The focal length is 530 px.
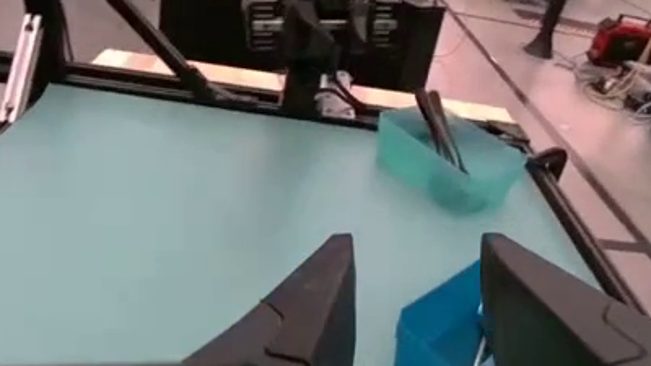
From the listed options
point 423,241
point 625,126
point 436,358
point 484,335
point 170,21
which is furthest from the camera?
point 625,126

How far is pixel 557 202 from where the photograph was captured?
0.71 m

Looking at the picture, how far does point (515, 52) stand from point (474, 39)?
360 millimetres

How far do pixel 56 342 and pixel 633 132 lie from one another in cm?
366.8

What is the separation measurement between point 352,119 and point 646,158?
286.6 cm

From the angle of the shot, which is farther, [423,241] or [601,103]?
[601,103]

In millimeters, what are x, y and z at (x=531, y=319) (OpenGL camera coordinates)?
(30, -20, -75)

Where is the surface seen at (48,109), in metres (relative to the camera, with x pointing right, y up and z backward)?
(-0.368, 0.098, -0.723)

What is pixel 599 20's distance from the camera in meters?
4.62

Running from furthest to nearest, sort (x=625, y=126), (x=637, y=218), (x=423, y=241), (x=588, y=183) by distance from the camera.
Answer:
(x=625, y=126) → (x=588, y=183) → (x=637, y=218) → (x=423, y=241)

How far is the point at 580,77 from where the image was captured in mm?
4054

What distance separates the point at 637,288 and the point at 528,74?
246.3 cm

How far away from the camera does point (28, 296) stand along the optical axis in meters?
0.45

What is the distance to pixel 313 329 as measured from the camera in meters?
0.07

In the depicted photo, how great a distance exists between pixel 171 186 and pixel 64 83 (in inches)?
12.13

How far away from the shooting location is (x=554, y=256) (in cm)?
61.8

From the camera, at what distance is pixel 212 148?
2.314ft

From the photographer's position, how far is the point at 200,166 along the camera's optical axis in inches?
26.04

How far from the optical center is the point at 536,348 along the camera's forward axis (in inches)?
2.94

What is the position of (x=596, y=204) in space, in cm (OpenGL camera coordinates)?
(128.3, -9.9, -241.1)

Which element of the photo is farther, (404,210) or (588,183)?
(588,183)

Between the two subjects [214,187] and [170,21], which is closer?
[214,187]

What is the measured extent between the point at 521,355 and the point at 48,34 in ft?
2.66
